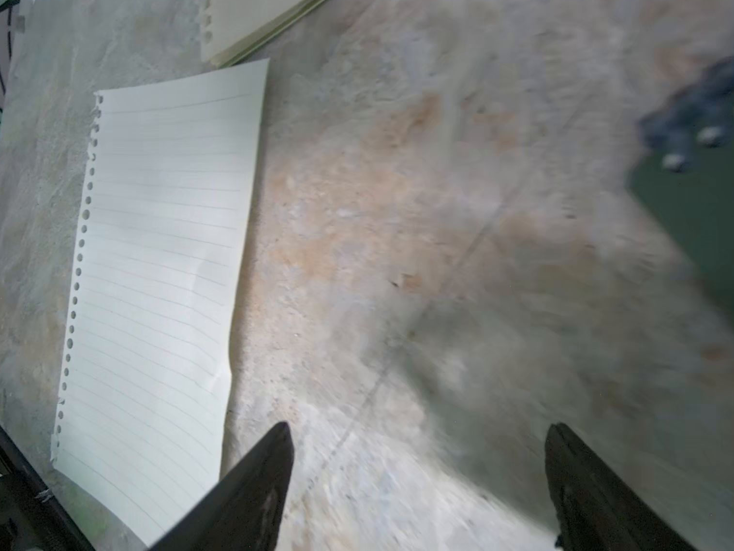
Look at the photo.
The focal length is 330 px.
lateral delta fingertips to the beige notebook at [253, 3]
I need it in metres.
0.086m left.
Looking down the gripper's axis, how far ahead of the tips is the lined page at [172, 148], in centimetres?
Approx. 13.7cm.
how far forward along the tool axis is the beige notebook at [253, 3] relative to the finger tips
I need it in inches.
Approx. 5.7in.
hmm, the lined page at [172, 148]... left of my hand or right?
Left.
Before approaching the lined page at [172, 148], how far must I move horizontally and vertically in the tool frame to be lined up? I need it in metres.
0.145m left, 0.056m up.
